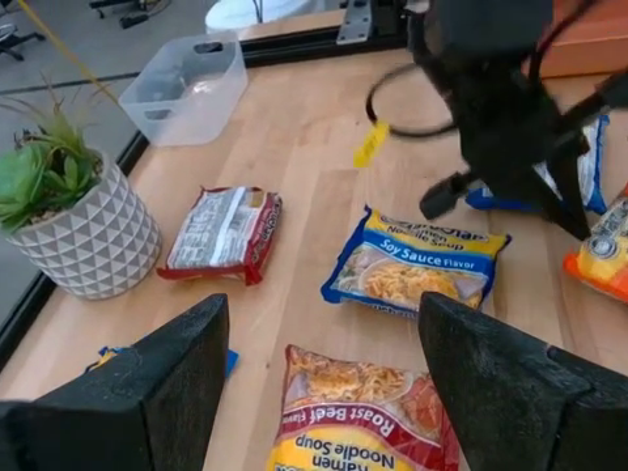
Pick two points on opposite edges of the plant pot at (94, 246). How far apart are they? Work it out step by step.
True size ≈ 12.3 cm
Opposite edges: (51, 278), (142, 201)
Size in pixels = sqrt((142 - 51)^2 + (278 - 201)^2) = 119 px
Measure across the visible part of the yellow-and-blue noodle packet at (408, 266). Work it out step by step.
True size ≈ 13.0 cm
Opposite edges: (341, 253), (491, 284)
Size in pixels = sqrt((491 - 341)^2 + (284 - 253)^2) = 153 px
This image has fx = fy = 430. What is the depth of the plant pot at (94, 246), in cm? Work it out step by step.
Distance = focal length * true size / size in pixels = 430 * 12.3 / 119 = 44.4 cm
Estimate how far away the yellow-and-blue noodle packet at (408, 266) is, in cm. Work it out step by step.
Distance = focal length * true size / size in pixels = 430 * 13.0 / 153 = 36.5 cm
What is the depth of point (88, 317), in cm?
47.2
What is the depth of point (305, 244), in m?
0.460
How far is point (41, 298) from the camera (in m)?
0.503
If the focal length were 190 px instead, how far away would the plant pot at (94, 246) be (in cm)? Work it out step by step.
Distance = focal length * true size / size in pixels = 190 * 12.3 / 119 = 19.6 cm
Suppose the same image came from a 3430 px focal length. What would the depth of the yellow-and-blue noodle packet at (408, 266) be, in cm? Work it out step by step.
Distance = focal length * true size / size in pixels = 3430 * 13.0 / 153 = 291.4 cm
